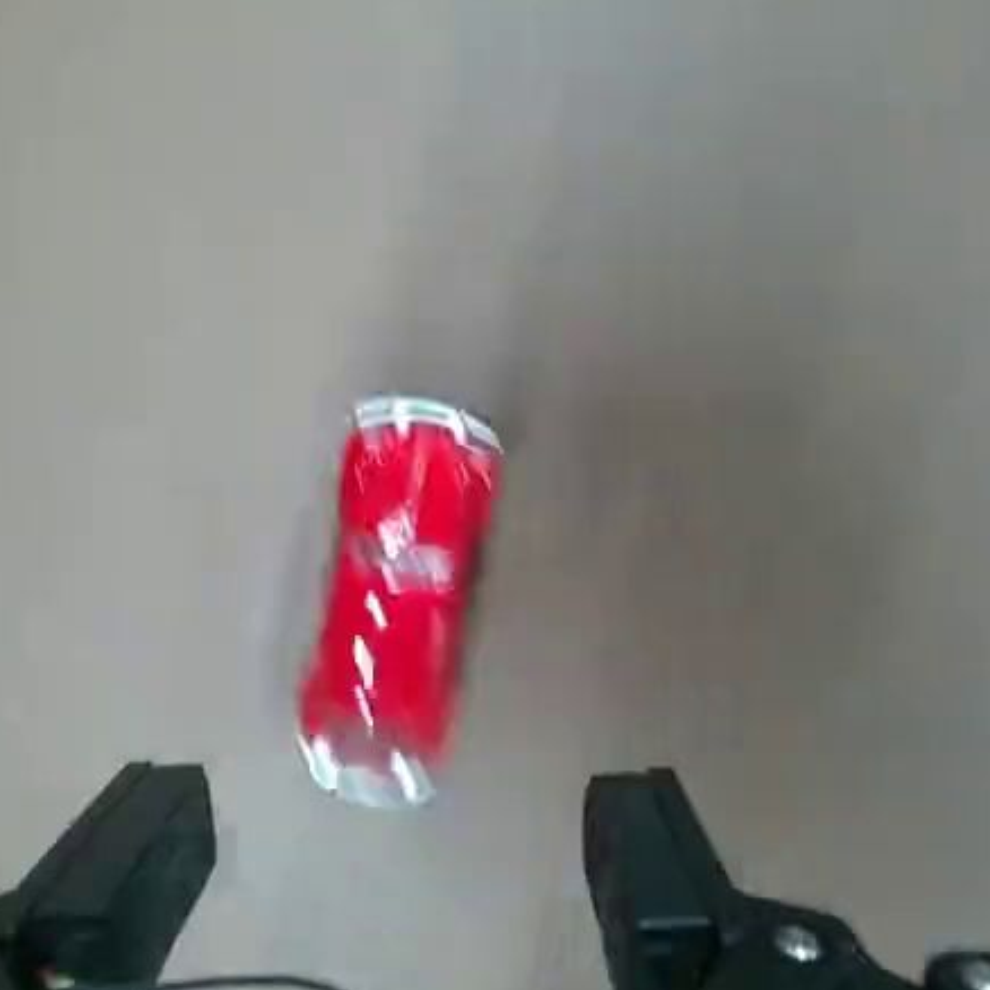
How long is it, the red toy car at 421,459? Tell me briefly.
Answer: Probably 11.9cm.
